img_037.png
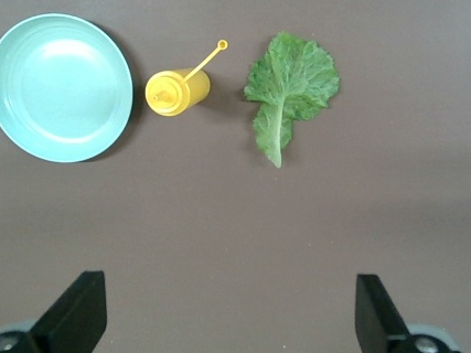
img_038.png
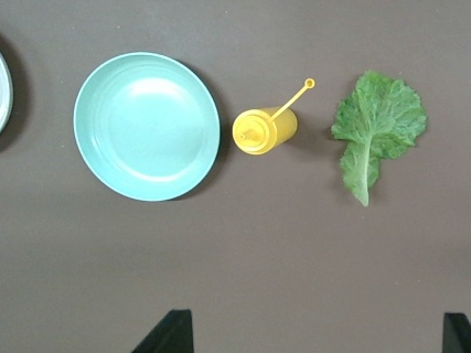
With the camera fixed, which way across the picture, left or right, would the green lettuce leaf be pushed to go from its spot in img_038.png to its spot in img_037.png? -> left
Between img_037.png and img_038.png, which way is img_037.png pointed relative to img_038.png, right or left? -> right
